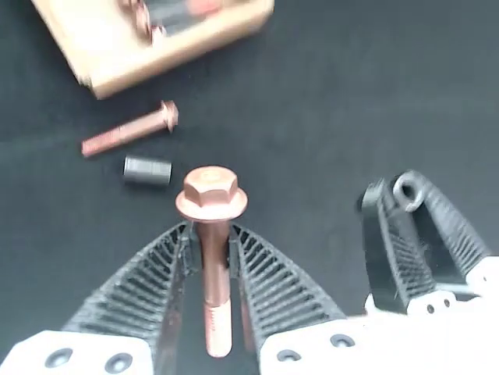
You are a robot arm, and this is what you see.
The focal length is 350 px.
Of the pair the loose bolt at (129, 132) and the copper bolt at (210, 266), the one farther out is the loose bolt.
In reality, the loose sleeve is 0.020 meters wide.
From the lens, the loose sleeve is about 0.283 meters away.
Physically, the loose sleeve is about 0.037 meters in length.
